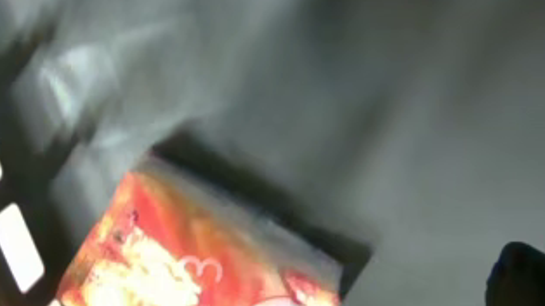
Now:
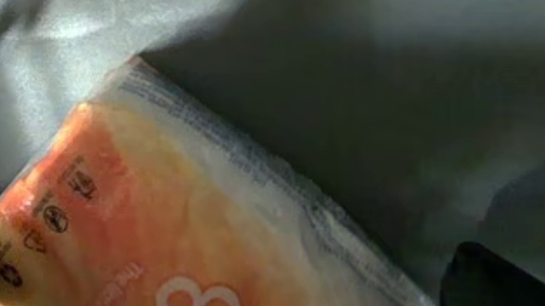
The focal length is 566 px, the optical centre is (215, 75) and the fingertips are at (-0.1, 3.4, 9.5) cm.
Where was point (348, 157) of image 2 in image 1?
[275, 188]
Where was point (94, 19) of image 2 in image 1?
[124, 132]
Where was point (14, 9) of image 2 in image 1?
[78, 133]
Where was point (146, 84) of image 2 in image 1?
[158, 161]
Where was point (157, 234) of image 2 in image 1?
[174, 235]
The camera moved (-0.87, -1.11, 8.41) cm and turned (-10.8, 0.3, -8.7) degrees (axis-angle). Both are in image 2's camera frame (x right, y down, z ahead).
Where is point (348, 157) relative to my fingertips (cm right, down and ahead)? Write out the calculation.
Same point in image 1: (275, 188)
Lens distortion: small
With the camera's turn undone = (275, 188) rotated by (10.8, -0.3, 8.7) degrees = (261, 88)
Disparity in x = 261 - 348 = -87 px
Pixels from centre = 261 - 215 = 46 px
Depth = (focal length * move right - pixels from centre * move ahead) / disparity = (566 * (-0.87) - 46 * 8.41) / (-87) = (-492.42 - 386.86) / (-87) = -879.28 / (-87) = 10.1 cm
Right of the camera = (x - centre x) * depth / focal length = (348 - 215) * 10.1 / 566 = 2.4 cm
Down from the camera = (y - centre y) * depth / focal length = (157 - 75) * 10.1 / 566 = 1.5 cm
From the fingertips = (right, down, depth) - fingertips = (2.4, 1.5, 10.1) - (-0.1, 3.4, 9.5) = (2.5, -1.9, 0.6) cm
Is that point where the fingertips would close? maybe
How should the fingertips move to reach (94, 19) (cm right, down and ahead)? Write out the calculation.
Same point in image 1: (124, 132)
Lens distortion: small
With the camera's turn undone = (124, 132) rotated by (10.8, -0.3, 8.7) degrees = (121, 11)
Disparity in x = 121 - 94 = 27 px
Pixels from centre = 121 - 215 = -94 px
Depth = (focal length * move right - pixels from centre * move ahead) / disparity = (566 * (-0.87) - (-94) * 8.41) / 27 = (-492.42 - (-790.54)) / 27 = 298.12 / 27 = 11.0 cm
Right of the camera = (x - centre x) * depth / focal length = (94 - 215) * 11.0 / 566 = -2.4 cm
Down from the camera = (y - centre y) * depth / focal length = (19 - 75) * 11.0 / 566 = -1.1 cm
From the fingertips = (right, down, depth) - fingertips = (-2.4, -1.1, 11.0) - (-0.1, 3.4, 9.5) = (-2.3, -4.5, 1.5) cm
Is that point where the fingertips would close? no
